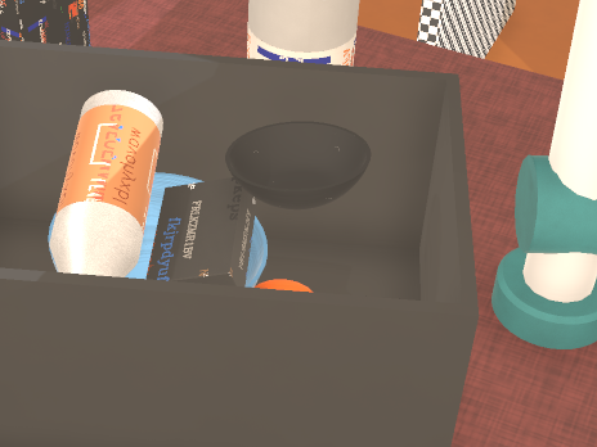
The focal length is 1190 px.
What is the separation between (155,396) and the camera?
2.476ft

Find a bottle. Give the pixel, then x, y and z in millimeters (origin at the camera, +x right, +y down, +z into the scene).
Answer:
[107, 185], at (-128, -25, 800)

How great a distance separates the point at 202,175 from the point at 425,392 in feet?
0.997

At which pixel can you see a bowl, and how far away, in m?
(297, 163), 0.875 m

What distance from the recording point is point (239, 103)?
910 mm

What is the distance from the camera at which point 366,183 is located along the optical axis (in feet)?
3.125

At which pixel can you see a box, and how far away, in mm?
[203,234], 822 mm

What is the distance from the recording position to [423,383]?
0.733 metres

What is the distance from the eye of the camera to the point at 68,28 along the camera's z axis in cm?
106.9

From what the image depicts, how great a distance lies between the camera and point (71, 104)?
3.018 feet

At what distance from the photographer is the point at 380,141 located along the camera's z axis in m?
0.926

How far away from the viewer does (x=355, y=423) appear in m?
0.760

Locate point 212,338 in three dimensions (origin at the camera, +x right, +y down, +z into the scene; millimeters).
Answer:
(-52, 70, 718)

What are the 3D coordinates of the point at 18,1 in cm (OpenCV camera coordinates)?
(-23.2, -18.4, 99.4)
